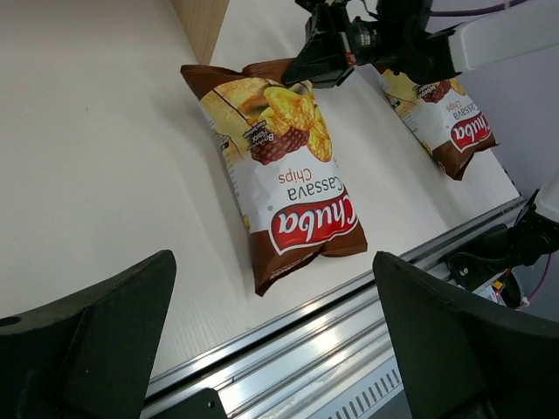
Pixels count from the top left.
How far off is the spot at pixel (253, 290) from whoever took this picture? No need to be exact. About 41 cm.
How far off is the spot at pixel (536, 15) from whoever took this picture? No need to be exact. About 37 cm.
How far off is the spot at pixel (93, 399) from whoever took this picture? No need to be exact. About 8 cm.
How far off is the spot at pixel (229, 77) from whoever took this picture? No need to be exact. About 40 cm.
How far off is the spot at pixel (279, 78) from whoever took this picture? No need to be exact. About 43 cm.
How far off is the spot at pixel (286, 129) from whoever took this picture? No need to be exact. About 41 cm.
